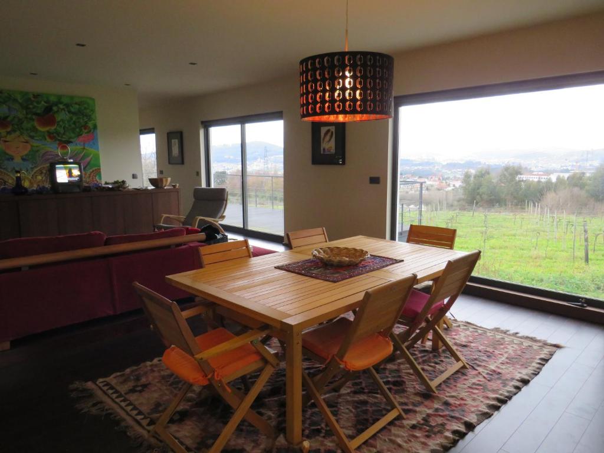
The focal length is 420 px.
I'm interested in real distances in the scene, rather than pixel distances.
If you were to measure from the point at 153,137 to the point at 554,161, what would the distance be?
8248 millimetres

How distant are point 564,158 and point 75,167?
18.3 feet

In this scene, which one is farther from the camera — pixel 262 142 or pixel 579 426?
pixel 262 142

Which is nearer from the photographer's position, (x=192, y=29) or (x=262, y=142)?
(x=192, y=29)

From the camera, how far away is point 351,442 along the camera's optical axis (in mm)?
2008

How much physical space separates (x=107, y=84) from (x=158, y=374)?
580 cm

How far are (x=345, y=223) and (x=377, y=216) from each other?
0.57m

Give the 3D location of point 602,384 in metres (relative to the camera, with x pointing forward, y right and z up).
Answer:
(2.61, 1.86, -0.98)

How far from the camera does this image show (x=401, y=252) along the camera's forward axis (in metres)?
3.17

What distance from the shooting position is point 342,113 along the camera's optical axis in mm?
2203

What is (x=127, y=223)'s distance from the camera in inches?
230

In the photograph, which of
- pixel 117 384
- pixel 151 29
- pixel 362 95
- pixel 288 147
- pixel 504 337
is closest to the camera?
pixel 362 95

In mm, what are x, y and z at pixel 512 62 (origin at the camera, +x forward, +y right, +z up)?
(4043, 2023, 1571)

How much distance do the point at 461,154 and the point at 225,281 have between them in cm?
333

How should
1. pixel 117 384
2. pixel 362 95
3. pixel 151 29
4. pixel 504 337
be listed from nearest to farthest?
pixel 362 95 < pixel 117 384 < pixel 504 337 < pixel 151 29

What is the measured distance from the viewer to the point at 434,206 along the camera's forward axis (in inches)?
196

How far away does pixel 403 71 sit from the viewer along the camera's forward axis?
489cm

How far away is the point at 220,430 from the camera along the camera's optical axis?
84.9 inches

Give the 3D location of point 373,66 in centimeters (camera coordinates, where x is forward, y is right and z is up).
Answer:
(220, 37, 83)

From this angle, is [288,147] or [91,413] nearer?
[91,413]

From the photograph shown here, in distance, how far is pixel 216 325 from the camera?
2512mm

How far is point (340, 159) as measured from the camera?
565 centimetres

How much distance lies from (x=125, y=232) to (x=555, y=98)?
534 cm
